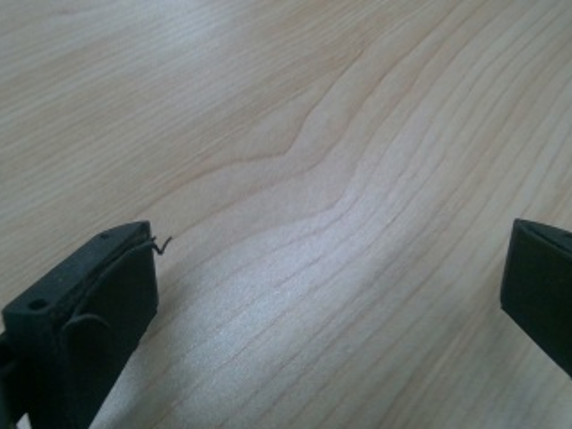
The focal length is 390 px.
Which sits closer to the camera, point (90, 251) or point (215, 42), in this frame?
point (90, 251)
What depth would a depth sensor at the camera report for point (492, 115)? Use meters.
roughly 0.143 meters
Which sits in front relative to the camera, point (531, 33) or point (67, 133)?
point (67, 133)
